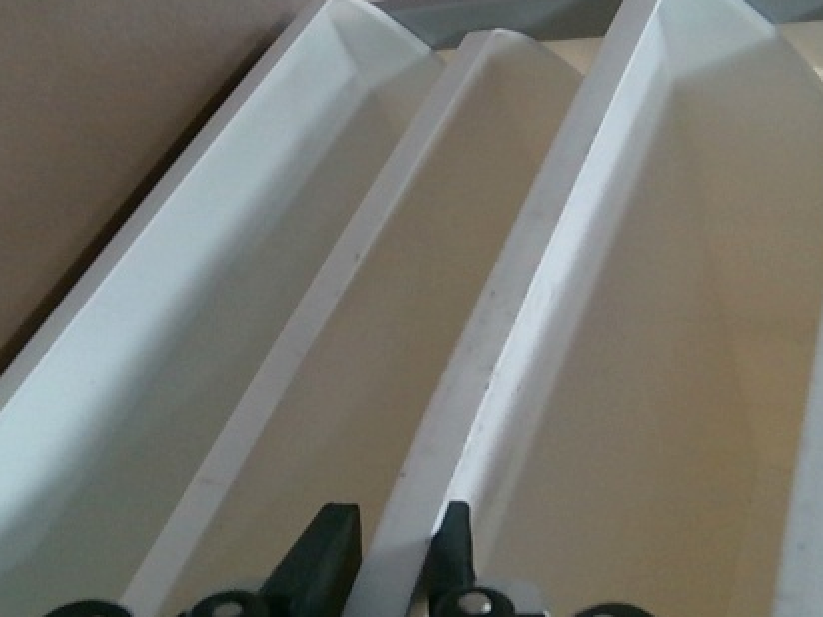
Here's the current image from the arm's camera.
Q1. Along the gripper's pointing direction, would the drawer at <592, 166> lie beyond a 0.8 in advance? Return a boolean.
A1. True

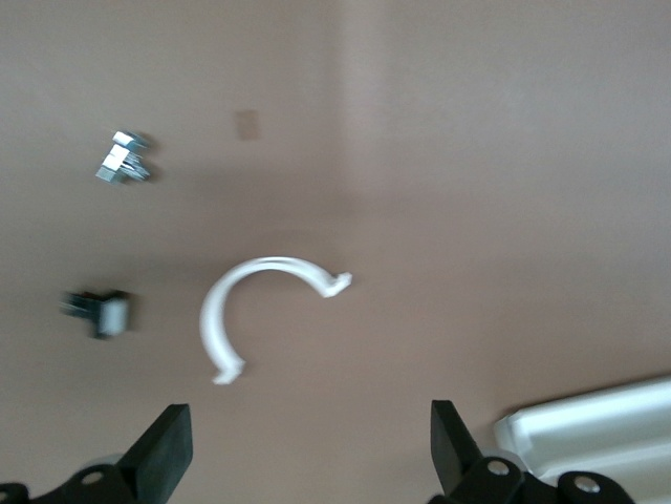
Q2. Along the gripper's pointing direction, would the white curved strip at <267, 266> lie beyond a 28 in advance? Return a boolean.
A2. False

